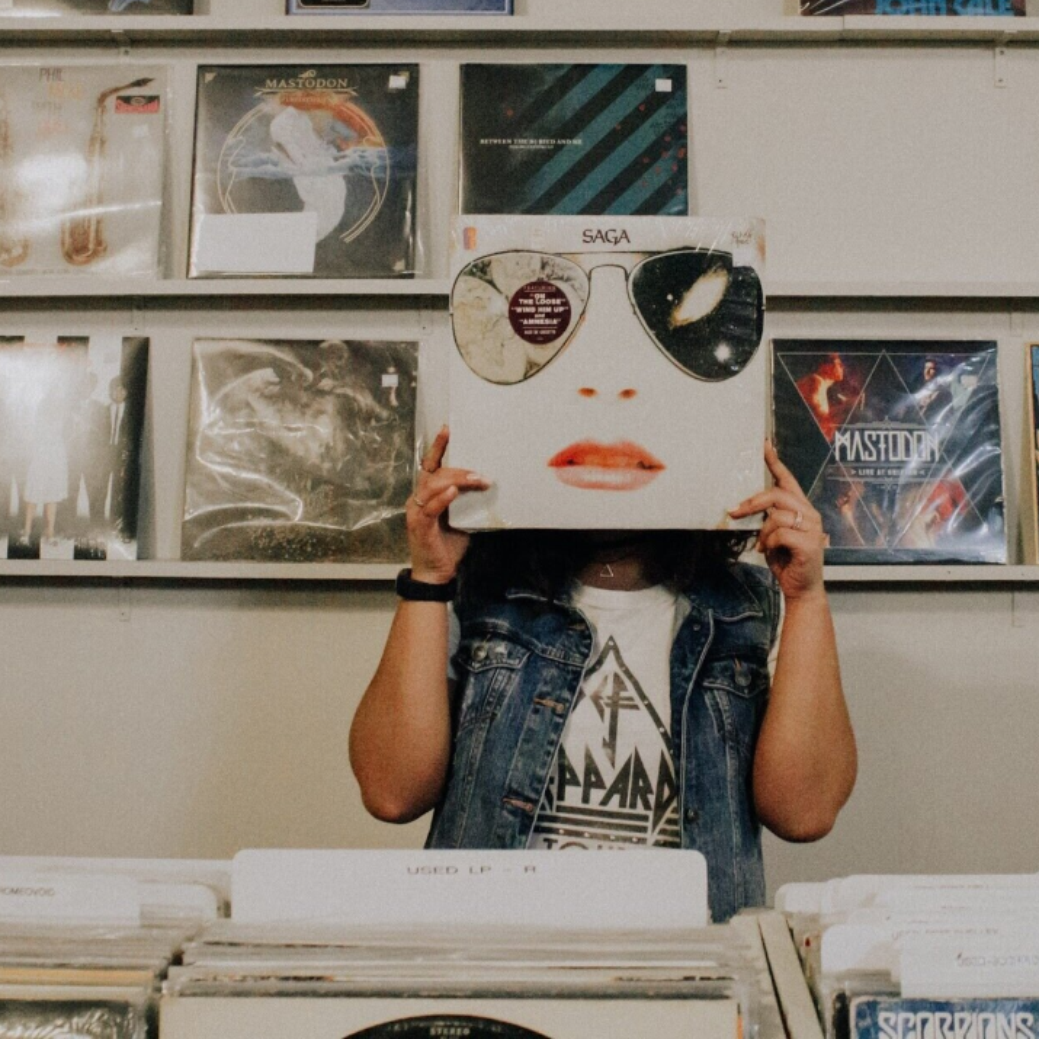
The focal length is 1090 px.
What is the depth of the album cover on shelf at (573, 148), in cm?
184.3
